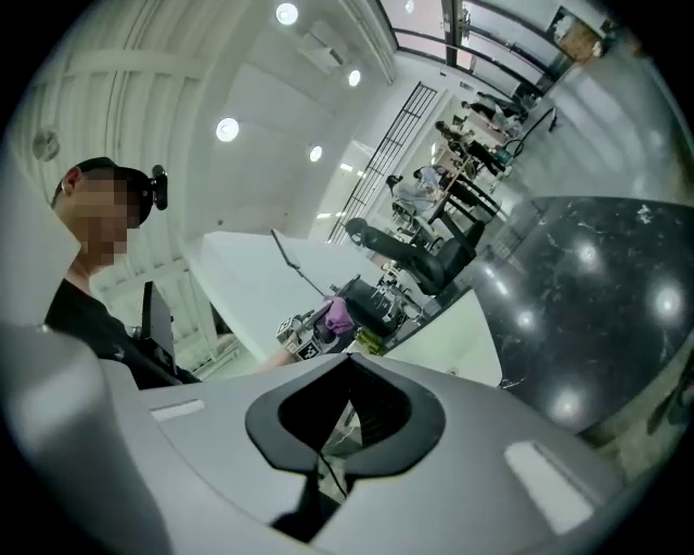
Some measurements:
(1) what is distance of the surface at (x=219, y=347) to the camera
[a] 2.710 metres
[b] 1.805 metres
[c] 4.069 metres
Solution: [a] 2.710 metres
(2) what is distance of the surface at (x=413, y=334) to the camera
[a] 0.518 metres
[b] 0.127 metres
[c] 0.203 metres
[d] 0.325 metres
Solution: [a] 0.518 metres
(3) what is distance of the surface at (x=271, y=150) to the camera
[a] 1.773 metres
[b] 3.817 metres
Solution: [b] 3.817 metres
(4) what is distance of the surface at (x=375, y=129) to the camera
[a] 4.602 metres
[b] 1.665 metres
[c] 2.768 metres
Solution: [a] 4.602 metres
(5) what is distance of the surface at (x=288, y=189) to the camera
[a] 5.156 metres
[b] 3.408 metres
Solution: [a] 5.156 metres
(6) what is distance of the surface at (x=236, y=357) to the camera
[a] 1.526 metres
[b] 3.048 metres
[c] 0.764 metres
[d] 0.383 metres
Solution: [b] 3.048 metres
